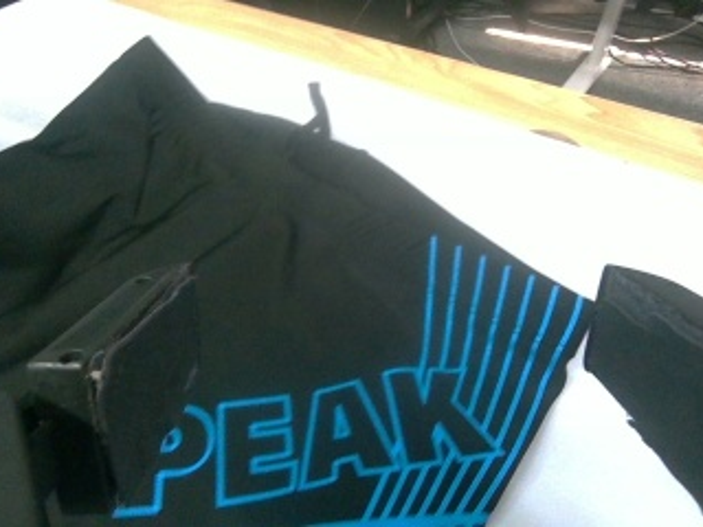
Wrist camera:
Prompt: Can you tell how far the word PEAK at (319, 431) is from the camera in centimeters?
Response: 18.4 centimeters

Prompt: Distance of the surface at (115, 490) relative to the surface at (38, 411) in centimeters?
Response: 1.5 centimeters

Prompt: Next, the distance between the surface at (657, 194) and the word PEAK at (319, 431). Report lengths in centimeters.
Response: 22.8 centimeters

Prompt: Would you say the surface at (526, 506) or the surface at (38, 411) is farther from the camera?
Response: the surface at (526, 506)

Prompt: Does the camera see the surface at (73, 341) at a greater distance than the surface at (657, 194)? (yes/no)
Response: no

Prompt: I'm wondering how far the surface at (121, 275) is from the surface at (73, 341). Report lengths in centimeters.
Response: 18.1 centimeters

